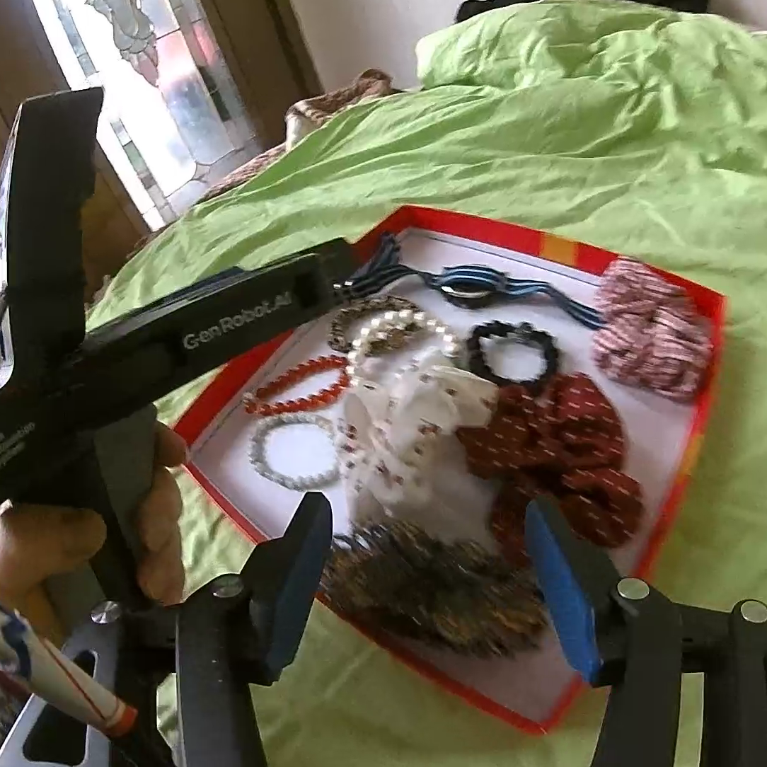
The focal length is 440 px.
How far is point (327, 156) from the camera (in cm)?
52.4
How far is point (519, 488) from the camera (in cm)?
18.0
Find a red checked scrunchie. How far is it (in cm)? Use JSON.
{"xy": [567, 445], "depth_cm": 19.3}
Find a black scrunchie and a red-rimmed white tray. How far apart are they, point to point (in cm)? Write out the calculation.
Black scrunchie: pixel (496, 330), depth ≈ 26.4 cm
Red-rimmed white tray: pixel (531, 688), depth ≈ 14.9 cm
Offset in the image plane ≈ 16.3 cm
Depth offset = 26.4 − 14.9 = 11.5 cm
Total distance = √(offset in the image plane² + depth offset²) = √(16.3² + 11.5²) = 19.9 cm
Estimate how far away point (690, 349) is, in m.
0.20
